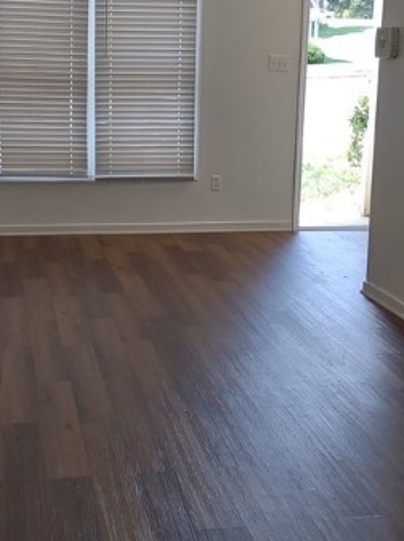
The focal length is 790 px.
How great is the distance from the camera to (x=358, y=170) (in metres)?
7.82

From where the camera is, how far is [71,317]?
4.45 meters

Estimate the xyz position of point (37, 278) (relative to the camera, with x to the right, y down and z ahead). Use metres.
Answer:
(-1.07, 0.05, 5.14)

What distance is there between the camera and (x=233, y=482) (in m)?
2.85

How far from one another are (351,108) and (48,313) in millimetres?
4237

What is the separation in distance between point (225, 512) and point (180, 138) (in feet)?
13.6

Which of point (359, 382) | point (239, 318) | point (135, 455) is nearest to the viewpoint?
point (135, 455)

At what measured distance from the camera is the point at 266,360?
3.97m

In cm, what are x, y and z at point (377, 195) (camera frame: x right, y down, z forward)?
(104, -45, 479)

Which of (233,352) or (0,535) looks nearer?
(0,535)

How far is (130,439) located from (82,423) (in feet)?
0.76

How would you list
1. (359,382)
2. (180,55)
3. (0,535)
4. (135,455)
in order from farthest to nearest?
(180,55) → (359,382) → (135,455) → (0,535)

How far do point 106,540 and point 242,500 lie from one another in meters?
0.50

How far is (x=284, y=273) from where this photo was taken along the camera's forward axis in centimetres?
548

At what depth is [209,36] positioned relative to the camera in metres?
6.23

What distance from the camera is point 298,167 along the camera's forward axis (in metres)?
6.65

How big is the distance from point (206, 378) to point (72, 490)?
1.11 m

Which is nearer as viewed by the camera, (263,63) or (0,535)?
(0,535)

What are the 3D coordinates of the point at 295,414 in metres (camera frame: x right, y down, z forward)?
(0.38, 0.59, 3.39)

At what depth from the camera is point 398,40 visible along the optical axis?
4450 mm

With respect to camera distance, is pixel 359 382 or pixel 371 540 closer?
pixel 371 540

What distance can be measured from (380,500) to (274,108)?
4.26m

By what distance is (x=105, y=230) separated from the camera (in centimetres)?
641
